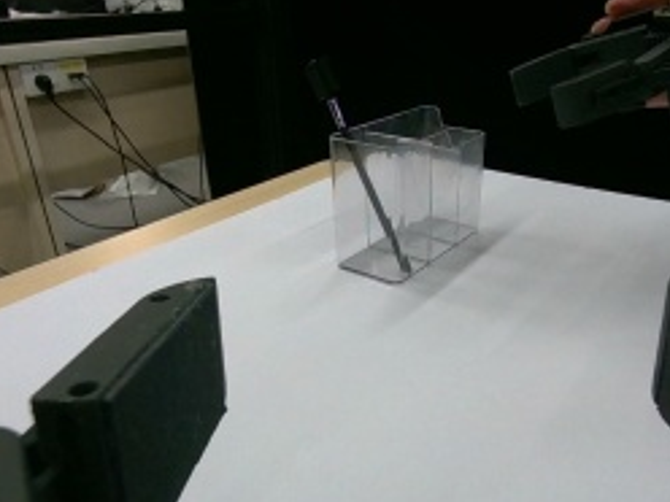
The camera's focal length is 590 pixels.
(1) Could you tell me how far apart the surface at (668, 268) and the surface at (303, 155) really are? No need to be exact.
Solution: 141 cm.
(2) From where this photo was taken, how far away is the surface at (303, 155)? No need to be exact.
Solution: 176 cm.
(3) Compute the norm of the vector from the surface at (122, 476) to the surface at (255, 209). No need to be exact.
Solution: 53 cm.
